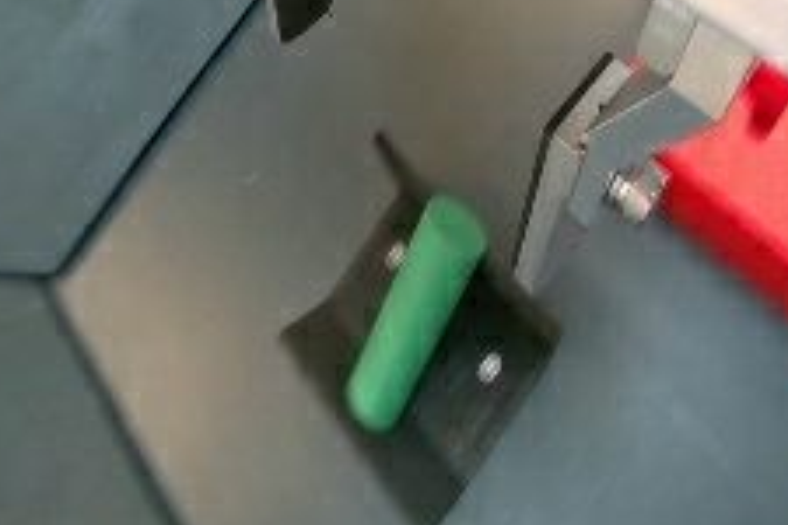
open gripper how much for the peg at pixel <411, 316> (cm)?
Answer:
About 3.0 centimeters, judging by the image.
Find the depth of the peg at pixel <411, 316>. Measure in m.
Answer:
Roughly 0.271 meters.
